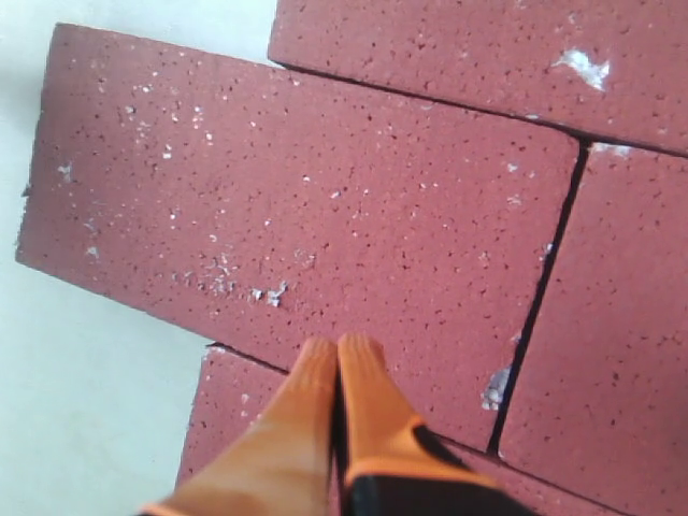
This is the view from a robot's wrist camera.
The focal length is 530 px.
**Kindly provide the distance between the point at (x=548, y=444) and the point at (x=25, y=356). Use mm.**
312

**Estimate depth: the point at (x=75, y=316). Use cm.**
32.2

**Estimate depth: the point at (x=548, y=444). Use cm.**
18.8

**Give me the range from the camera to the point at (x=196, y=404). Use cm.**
23.5

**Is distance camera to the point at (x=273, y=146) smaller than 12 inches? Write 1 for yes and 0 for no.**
1

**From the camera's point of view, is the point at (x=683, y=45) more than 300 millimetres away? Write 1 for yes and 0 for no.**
0

